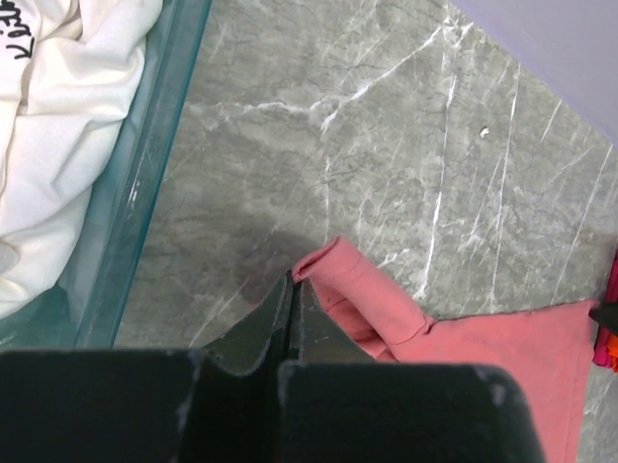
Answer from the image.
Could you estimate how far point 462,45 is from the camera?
37.4 centimetres from the camera.
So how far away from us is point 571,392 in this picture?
It's 55.2 centimetres away.
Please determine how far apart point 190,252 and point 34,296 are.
About 9.1 centimetres apart.
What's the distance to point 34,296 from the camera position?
It's roughly 18.9 centimetres from the lens.
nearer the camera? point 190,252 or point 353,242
Point 190,252, by the look of it.
